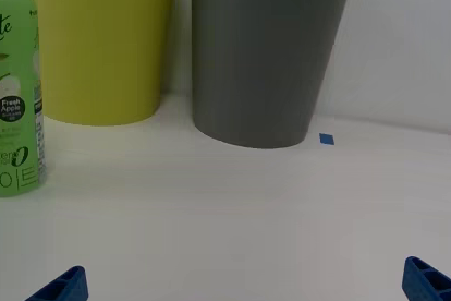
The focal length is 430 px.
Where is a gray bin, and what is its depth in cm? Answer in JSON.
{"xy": [264, 36], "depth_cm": 46.4}
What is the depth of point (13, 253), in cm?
29.5
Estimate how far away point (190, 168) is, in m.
0.453
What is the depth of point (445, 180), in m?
0.522
